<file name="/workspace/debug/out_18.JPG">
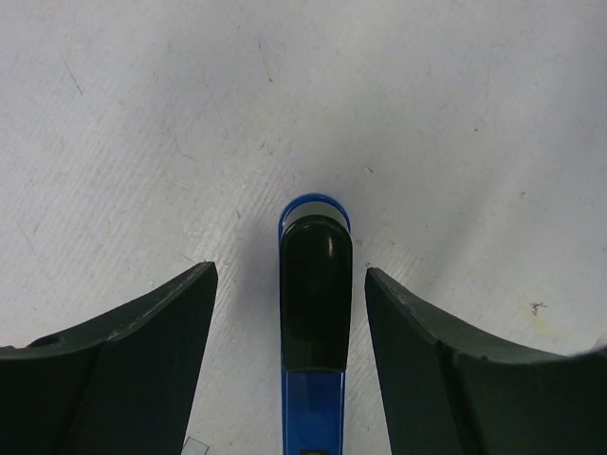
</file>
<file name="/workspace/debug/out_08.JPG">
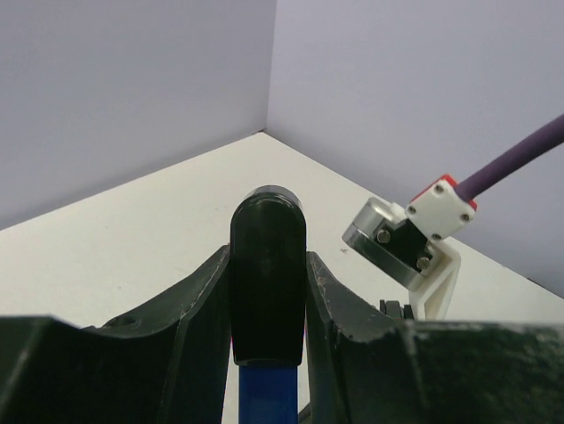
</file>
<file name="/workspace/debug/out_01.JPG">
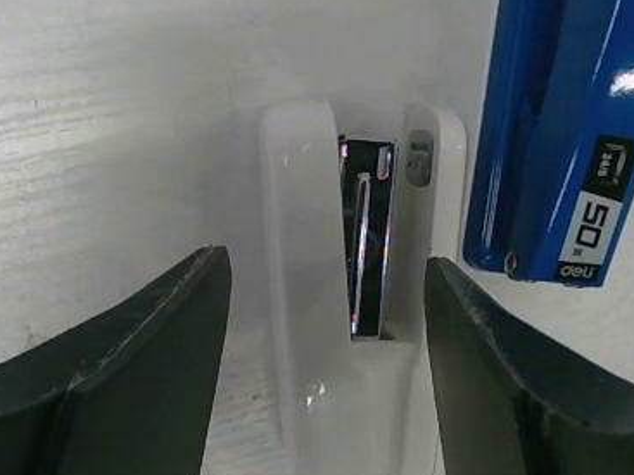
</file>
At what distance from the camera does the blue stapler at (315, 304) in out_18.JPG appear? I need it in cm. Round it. 14
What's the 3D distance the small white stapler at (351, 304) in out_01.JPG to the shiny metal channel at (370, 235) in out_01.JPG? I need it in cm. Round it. 2
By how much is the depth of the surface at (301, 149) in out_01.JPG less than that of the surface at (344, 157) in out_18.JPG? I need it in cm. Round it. 3
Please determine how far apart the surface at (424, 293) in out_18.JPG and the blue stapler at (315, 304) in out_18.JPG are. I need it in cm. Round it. 8
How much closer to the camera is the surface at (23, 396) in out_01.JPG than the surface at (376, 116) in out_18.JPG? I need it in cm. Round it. 12
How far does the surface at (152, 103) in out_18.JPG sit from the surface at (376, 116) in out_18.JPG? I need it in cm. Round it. 12
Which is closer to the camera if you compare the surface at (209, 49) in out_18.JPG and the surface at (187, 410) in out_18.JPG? surface at (187, 410) in out_18.JPG
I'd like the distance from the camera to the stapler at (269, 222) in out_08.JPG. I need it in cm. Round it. 12
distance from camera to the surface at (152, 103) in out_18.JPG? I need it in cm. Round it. 19
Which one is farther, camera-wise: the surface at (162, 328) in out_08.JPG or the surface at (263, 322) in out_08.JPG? surface at (263, 322) in out_08.JPG
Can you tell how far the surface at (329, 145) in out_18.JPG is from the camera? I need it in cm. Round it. 19
